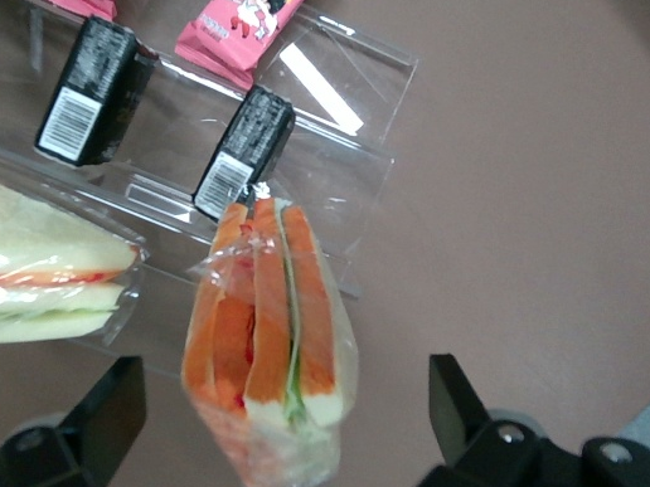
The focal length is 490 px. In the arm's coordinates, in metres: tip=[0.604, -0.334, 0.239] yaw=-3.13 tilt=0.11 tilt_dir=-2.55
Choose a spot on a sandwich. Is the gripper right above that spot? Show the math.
Sandwich: at (272, 358)
Going straight down, the gripper lands at: (291, 359)
Error right in the picture ~ -0.006 m
Error up in the picture ~ -0.001 m
Picture right, in the arm's axes = (cos(yaw), sin(yaw)) = (cos(-3.13), sin(-3.13)) = (-1.000, -0.012)
Picture up, in the arm's axes = (-sin(yaw), cos(yaw)) = (0.012, -1.000)
Move = error right * picture right + error up * picture up = -0.006 * (-1.000, -0.012) + (-0.001) * (0.012, -1.000) = (0.006, 0.001) m
Goal = tip + move = (0.604, -0.334) + (0.006, 0.001) = (0.610, -0.333) m
Distance to move = sqrt(0.006**2 + 0.001**2) = 0.006 m
Lined up (within 0.02 m)? 0.006 < 0.02, so yes
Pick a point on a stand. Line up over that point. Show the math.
Stand: at (348, 147)
Going straight down, the gripper lands at: (291, 359)
Error right in the picture ~ 0.055 m
Error up in the picture ~ 0.072 m
Picture right, in the arm's axes = (cos(yaw), sin(yaw)) = (cos(-3.13), sin(-3.13)) = (-1.000, -0.012)
Picture up, in the arm's axes = (-sin(yaw), cos(yaw)) = (0.012, -1.000)
Move = error right * picture right + error up * picture up = 0.055 * (-1.000, -0.012) + 0.072 * (0.012, -1.000) = (-0.054, -0.073) m
Goal = tip + move = (0.604, -0.334) + (-0.054, -0.073) = (0.550, -0.407) m
Distance to move = sqrt((-0.054)**2 + (-0.073)**2) = 0.091 m
Lined up before moving (within 0.02 m)? 0.091 >= 0.02, so no
